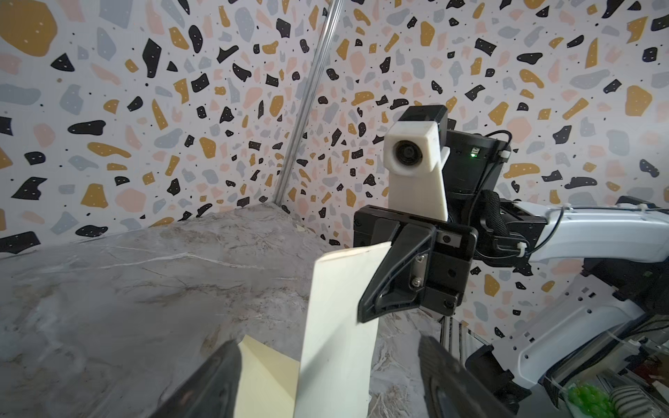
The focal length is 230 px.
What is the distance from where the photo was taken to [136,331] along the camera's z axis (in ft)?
1.208

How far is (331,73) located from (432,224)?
76.7 cm

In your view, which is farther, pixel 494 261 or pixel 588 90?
pixel 588 90

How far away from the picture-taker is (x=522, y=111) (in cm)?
60.3

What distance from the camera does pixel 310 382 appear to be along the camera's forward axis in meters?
0.121

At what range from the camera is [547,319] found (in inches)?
15.10

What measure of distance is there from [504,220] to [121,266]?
0.627m

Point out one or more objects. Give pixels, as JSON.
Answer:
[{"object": "pale yellow envelope", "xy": [267, 380]}]

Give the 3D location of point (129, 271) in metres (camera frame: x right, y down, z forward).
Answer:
(-0.381, 0.091, 0.445)

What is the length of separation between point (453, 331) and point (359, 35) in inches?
35.31

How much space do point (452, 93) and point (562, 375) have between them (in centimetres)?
78.3

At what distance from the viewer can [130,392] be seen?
30.5 centimetres

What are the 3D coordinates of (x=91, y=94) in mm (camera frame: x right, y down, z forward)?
(-400, -199, 393)

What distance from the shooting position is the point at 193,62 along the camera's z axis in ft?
1.623

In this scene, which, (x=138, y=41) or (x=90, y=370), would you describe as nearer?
(x=90, y=370)

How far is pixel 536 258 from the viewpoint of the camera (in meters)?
0.270

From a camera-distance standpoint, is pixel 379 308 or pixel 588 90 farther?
pixel 588 90

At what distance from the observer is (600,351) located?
57.8cm
